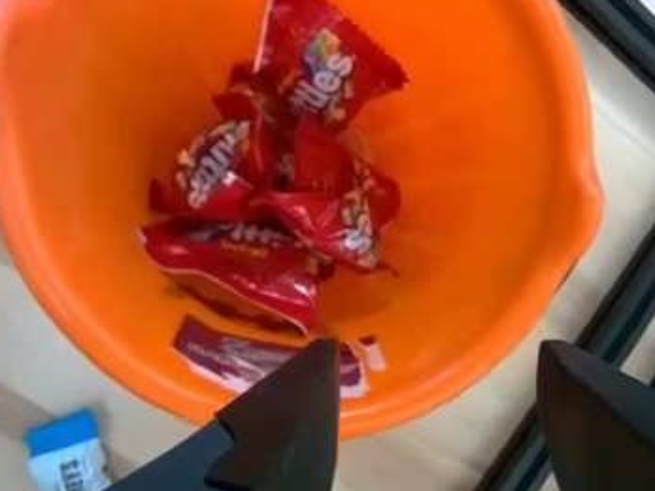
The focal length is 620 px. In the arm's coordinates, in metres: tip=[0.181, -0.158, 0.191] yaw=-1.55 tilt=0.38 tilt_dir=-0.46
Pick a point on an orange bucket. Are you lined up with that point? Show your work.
Orange bucket: at (552, 106)
Where the gripper would land: (361, 306)
Gap right in the picture ≈ 0.051 m
Gap up in the picture ≈ 0.067 m
Picture right, in the arm's axes = (cos(yaw), sin(yaw)) = (cos(-1.55), sin(-1.55)) = (0.021, -1.000)
Picture up, in the arm's axes = (-sin(yaw), cos(yaw)) = (1.000, 0.021)
Move = gap right × picture right + gap up × picture up = 0.051 × (0.021, -1.000) + 0.067 × (1.000, 0.021) = (0.068, -0.050) m
Goal = tip + move = (0.181, -0.158) + (0.068, -0.050) = (0.249, -0.208) m
Distance to move = √(0.068² + (-0.050)²) = 0.084 m
Lined up (within 0.02 m)? 0.084 ≥ 0.02, so no
